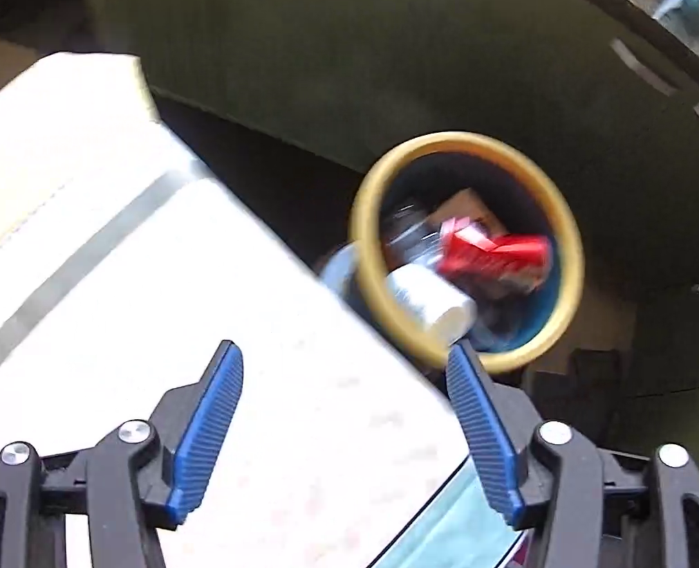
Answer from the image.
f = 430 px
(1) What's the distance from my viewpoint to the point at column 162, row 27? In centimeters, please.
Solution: The camera is 74.2 centimeters from the point at column 162, row 27.
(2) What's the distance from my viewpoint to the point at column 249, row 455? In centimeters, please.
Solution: The camera is 24.5 centimeters from the point at column 249, row 455.
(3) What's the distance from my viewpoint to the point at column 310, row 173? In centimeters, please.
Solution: The camera is 103.4 centimeters from the point at column 310, row 173.
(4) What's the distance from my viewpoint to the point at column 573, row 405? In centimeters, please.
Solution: The camera is 105.9 centimeters from the point at column 573, row 405.
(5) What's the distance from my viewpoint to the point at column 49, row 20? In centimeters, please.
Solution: The camera is 81.1 centimeters from the point at column 49, row 20.
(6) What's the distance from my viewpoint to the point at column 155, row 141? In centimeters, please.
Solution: The camera is 29.9 centimeters from the point at column 155, row 141.
